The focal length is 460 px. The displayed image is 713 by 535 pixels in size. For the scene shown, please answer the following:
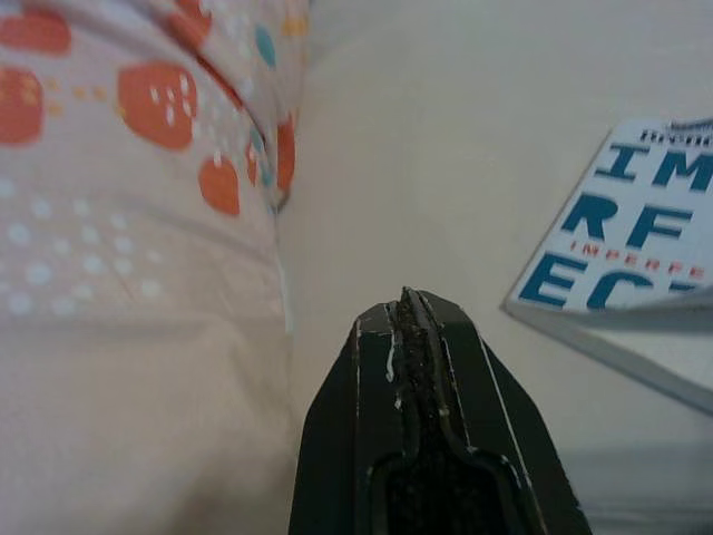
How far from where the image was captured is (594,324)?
173 mm

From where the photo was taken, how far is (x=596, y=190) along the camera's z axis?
214 mm

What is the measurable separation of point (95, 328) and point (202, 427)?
0.121 feet

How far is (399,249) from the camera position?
0.206m

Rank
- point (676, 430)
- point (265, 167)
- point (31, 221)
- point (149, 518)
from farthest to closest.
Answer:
point (265, 167) → point (676, 430) → point (31, 221) → point (149, 518)

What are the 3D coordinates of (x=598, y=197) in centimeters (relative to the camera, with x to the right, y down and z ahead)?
(11.5, -3.5, 21.2)

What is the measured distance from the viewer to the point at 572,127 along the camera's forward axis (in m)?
0.243

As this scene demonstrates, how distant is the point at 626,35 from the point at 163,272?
0.336 meters

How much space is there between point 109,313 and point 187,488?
4.8 cm

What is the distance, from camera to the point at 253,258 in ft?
0.501

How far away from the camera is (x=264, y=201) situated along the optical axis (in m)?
0.182

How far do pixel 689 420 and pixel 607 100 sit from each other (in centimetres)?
18.6

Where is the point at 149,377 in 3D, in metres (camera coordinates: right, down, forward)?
(-0.053, 0.027, 0.107)

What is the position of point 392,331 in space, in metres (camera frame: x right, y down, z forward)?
(0.005, 0.011, 0.079)

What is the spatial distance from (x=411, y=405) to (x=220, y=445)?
0.062 metres

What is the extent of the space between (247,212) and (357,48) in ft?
0.706

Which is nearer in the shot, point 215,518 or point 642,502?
point 215,518

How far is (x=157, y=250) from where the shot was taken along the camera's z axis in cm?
12.5

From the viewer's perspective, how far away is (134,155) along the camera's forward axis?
135 millimetres

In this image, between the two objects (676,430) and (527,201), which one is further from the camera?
(527,201)

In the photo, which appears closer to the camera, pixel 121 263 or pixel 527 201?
pixel 121 263

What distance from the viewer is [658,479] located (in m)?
0.152

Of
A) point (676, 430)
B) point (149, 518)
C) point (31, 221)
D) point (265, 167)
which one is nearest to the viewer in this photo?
point (149, 518)
